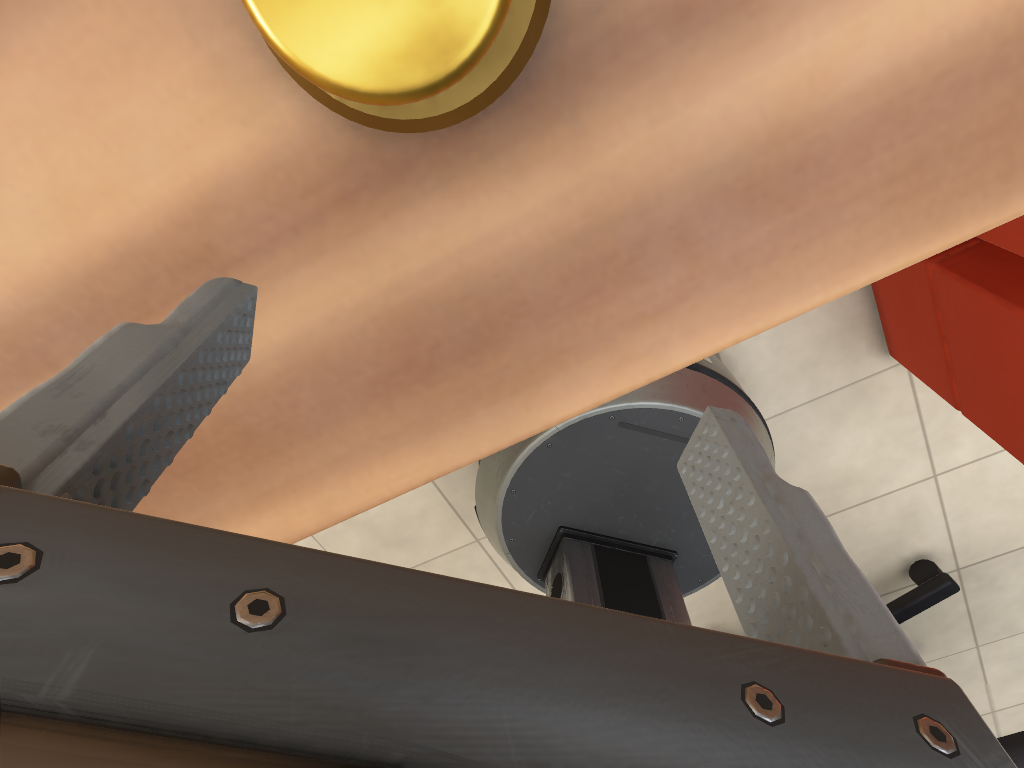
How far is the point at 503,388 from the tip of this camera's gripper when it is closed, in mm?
71

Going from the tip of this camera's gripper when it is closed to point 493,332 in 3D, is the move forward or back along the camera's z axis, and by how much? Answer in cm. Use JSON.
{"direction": "forward", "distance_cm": 6.0}

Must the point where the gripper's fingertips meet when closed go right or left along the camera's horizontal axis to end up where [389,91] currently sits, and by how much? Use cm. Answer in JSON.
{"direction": "left", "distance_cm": 2.0}

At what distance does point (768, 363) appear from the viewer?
4.073ft

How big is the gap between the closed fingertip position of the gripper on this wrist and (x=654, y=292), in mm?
82

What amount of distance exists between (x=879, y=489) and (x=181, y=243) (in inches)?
61.23

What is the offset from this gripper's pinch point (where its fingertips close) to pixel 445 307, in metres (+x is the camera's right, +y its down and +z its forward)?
(-0.016, -0.025, 0.056)

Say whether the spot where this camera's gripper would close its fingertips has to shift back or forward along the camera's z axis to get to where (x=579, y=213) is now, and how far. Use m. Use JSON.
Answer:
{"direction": "forward", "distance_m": 0.041}

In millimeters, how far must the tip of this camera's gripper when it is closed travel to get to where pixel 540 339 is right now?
66

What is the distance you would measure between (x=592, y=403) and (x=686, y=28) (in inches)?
4.76

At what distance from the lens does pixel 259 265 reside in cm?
20.0

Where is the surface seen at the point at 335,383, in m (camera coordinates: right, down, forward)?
(-0.063, 0.000, 0.222)

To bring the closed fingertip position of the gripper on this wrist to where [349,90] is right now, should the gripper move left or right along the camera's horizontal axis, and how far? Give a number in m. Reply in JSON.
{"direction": "left", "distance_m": 0.029}

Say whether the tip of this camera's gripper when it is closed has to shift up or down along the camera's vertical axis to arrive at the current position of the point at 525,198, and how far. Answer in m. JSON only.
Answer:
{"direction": "up", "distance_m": 0.057}

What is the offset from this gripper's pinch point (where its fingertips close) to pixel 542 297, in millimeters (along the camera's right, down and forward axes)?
(17, -29, 54)

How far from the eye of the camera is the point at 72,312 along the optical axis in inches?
8.14

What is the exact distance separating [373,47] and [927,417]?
1.495 m

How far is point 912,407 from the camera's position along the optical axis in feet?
4.259

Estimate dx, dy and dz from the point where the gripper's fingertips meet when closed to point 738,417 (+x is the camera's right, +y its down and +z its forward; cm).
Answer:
(6.3, 0.9, 0.1)

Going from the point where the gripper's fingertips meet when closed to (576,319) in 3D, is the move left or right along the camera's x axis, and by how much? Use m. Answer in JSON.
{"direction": "right", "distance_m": 0.029}
